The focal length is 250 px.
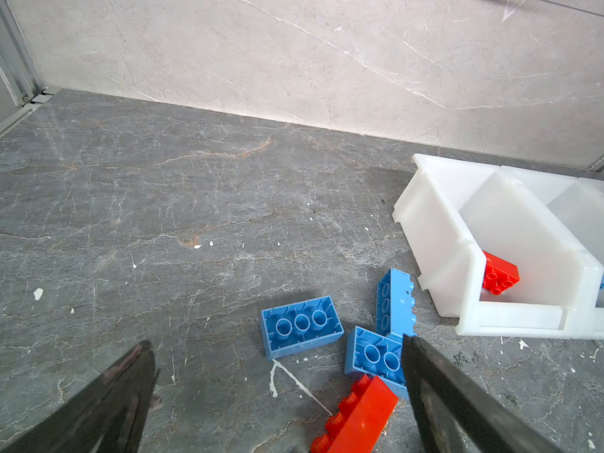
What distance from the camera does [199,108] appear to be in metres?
0.417

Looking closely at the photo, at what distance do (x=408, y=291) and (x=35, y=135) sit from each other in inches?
18.73

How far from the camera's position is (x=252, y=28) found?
378 millimetres

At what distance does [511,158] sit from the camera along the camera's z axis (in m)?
0.597

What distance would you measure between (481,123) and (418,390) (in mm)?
608

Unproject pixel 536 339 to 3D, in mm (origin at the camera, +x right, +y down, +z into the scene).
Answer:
(239, 108, 288)

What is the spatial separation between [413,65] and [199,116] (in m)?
0.375

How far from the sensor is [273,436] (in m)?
0.183

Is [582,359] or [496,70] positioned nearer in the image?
[582,359]

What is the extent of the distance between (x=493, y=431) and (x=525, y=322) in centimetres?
24.8

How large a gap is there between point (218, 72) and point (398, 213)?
360 mm

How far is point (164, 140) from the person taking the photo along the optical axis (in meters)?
0.348

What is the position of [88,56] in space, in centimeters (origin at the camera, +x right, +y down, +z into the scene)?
(-35.0, -26.0, 37.5)

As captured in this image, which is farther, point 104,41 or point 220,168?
point 104,41

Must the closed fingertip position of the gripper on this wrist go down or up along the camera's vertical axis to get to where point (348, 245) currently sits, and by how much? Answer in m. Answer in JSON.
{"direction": "up", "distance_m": 0.026}

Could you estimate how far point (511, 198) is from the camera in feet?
1.032

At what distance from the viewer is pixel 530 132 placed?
22.29 inches

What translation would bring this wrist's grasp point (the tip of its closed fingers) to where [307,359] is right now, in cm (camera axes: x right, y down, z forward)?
(1.2, 5.8, 12.4)

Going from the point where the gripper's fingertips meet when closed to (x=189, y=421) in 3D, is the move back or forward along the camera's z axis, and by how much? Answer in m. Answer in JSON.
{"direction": "forward", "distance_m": 0.079}

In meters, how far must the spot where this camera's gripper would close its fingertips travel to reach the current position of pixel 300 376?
0.132

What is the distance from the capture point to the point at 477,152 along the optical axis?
1.898 ft

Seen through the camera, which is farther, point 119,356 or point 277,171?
point 277,171

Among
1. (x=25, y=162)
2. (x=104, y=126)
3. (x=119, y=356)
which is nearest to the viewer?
(x=119, y=356)

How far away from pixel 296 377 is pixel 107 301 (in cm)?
16.8

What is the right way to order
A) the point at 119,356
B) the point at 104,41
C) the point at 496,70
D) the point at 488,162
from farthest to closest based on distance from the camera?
the point at 488,162, the point at 496,70, the point at 104,41, the point at 119,356

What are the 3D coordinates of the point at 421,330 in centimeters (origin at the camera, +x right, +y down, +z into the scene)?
(11.4, 9.3, 26.1)

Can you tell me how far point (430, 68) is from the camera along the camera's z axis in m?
0.450
